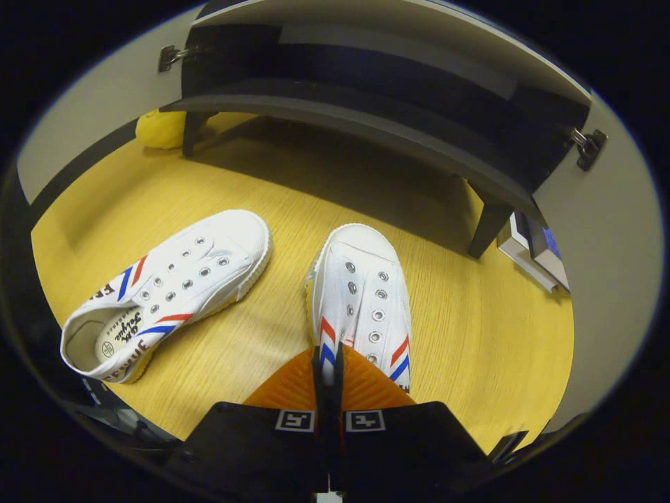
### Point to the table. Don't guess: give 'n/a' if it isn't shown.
column 481, row 335

